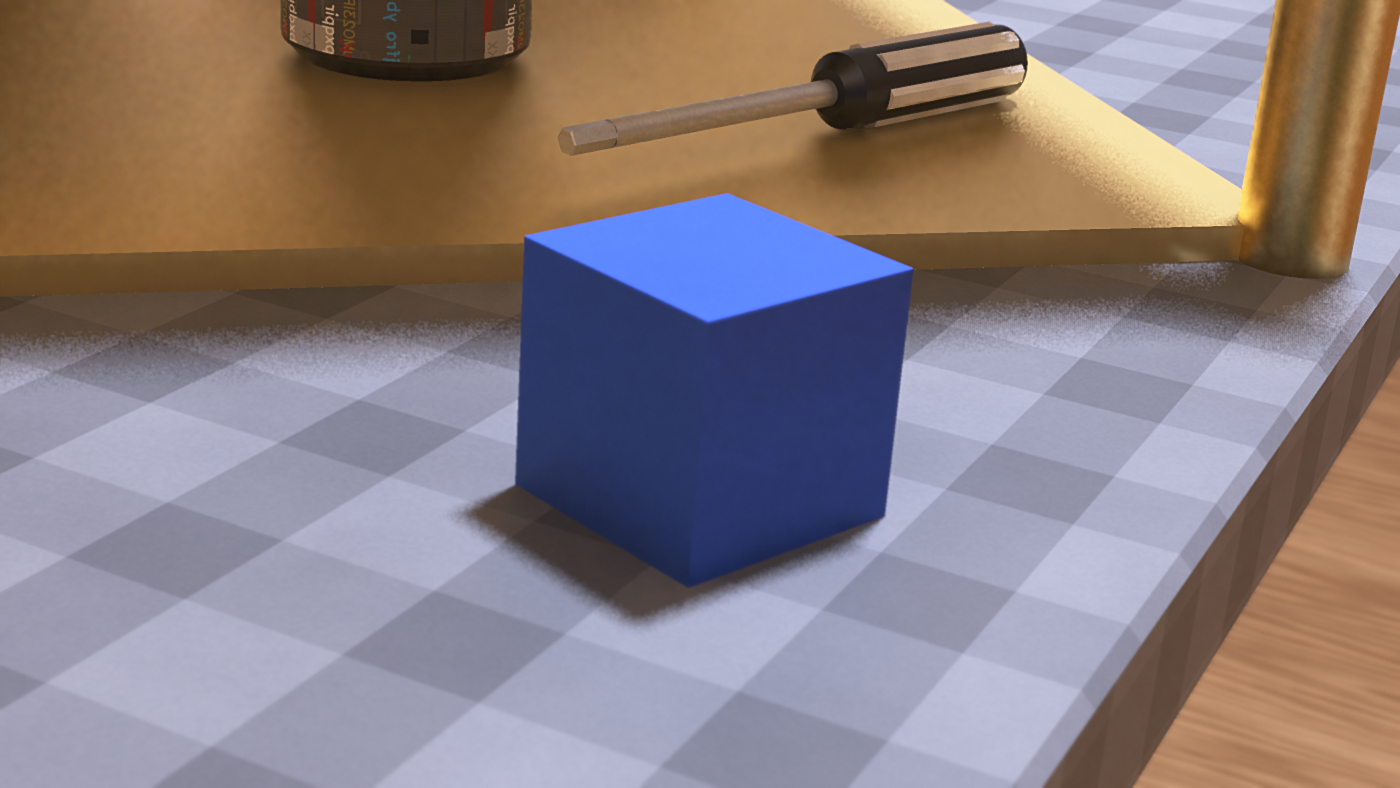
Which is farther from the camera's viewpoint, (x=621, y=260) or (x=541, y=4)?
(x=541, y=4)

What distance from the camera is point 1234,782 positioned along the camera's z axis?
1467 mm

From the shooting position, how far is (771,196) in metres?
0.380

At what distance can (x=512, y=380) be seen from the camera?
1.021ft

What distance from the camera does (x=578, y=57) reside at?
18.20 inches

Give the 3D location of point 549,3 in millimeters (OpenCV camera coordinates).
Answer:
(-36, -94, 508)

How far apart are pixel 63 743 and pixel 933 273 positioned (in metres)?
0.193

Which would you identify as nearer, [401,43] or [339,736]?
[339,736]

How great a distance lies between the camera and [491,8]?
43.3cm

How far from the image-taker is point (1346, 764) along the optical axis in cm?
149.8

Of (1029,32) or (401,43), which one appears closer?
(401,43)

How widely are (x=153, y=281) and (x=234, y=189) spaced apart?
0.035 metres

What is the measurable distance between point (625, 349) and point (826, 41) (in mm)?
252

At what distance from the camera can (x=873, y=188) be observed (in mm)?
389

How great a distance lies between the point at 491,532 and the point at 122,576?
45mm

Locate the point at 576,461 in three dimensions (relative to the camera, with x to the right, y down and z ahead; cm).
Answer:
(-1.6, 0.9, 26.8)

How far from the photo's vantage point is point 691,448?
9.83 inches
